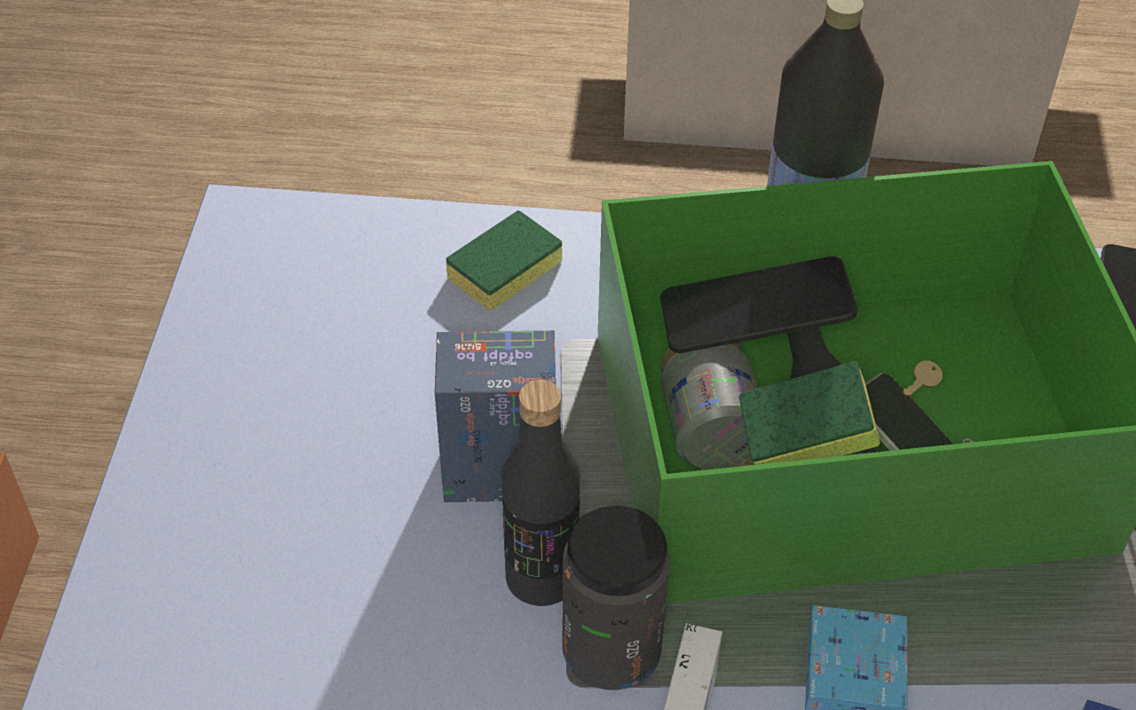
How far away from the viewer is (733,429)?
1.324 meters

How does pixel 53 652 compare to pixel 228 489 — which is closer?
pixel 53 652

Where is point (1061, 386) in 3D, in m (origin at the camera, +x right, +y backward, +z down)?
(0.438, -1.448, 0.028)

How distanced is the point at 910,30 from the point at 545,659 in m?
1.845

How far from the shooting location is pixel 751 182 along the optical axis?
118.74 inches

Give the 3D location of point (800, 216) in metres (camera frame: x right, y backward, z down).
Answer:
(0.205, -1.433, -0.122)

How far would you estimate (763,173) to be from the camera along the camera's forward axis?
3032 mm

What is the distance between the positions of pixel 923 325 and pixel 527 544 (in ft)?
1.586

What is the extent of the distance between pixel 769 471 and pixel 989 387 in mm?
360

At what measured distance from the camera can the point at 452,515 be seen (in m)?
1.384

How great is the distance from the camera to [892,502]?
126.0cm

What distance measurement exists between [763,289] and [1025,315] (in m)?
0.293

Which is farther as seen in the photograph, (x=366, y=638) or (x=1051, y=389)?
(x=1051, y=389)

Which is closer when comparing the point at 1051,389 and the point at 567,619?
the point at 567,619

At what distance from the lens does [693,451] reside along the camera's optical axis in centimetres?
133.7

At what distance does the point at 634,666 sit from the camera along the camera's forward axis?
124.5 centimetres

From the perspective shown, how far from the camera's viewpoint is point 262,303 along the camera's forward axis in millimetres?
1545
